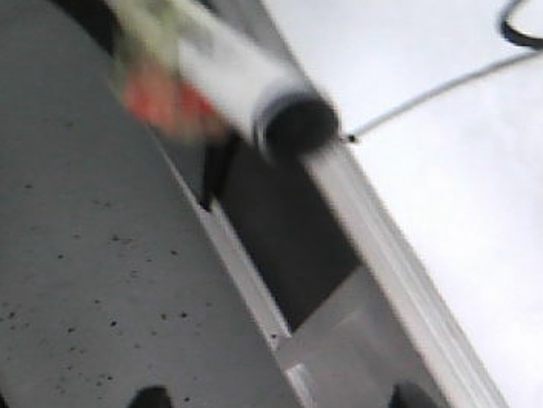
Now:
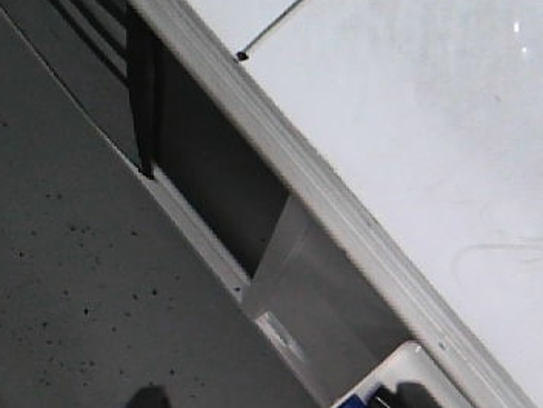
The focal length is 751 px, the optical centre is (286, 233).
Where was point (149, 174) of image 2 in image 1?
[207, 205]
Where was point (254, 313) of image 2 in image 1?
[287, 363]
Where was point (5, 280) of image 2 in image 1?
[40, 280]
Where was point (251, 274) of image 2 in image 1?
[293, 327]
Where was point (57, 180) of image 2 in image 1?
[107, 189]
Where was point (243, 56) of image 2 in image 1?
[353, 139]
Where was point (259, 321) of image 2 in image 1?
[290, 371]
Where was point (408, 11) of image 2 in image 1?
[539, 128]
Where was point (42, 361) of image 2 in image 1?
[62, 366]
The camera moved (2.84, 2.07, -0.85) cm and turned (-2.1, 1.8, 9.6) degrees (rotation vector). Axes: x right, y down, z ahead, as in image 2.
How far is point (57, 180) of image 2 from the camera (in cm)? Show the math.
In image 1: (107, 189)
Lens distortion: small
Corrected for the turn = (107, 189) rotated by (2.1, -1.8, -9.6) degrees = (74, 194)
Disparity in x = 74 − 57 = 17 px
Pixels from centre = 74 − 286 = -212 px
Depth = (focal length × move right − pixels from centre × move ahead) / disparity = (751 × 2.84 − (-212) × (-0.85)) / 17 = (2132.84 − 180.2) / 17 = 1952.64 / 17 = 114.9 cm
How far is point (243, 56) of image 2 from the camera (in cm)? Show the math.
In image 1: (353, 139)
Lens distortion: small
Corrected for the turn = (353, 139) rotated by (2.1, -1.8, -9.6) degrees = (311, 103)
Disparity in x = 311 − 243 = 68 px
Pixels from centre = 311 − 286 = 25 px
Depth = (focal length × move right − pixels from centre × move ahead) / disparity = (751 × 2.84 − 25 × (-0.85)) / 68 = (2132.84 − (-21.25)) / 68 = 2154.09 / 68 = 31.7 cm
